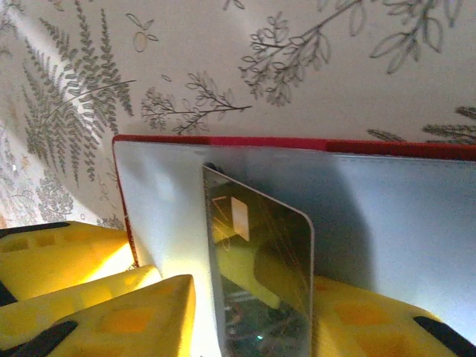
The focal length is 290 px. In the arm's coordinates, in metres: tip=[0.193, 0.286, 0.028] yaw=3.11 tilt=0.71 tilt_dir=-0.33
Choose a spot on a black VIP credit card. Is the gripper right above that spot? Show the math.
Black VIP credit card: pixel (260, 268)
Going straight down, the gripper lands at: (246, 286)
Offset right in the image: about 0.007 m
Offset up in the image: about 0.009 m
Image right, in the arm's axes = (cos(yaw), sin(yaw)) = (cos(3.11), sin(3.11)) = (-1.000, 0.032)
Image up, in the arm's axes = (-sin(yaw), cos(yaw)) = (-0.032, -1.000)
Move = offset right * image right + offset up * image up = 0.007 * (-1.000, 0.032) + 0.009 * (-0.032, -1.000) = (-0.007, -0.009) m
Goal = tip + move = (0.193, 0.286) + (-0.007, -0.009) = (0.186, 0.277) m
Length of the move = sqrt((-0.007)^2 + (-0.009)^2) = 0.011 m
Lined up (within 0.02 m)? 0.011 < 0.02, so yes
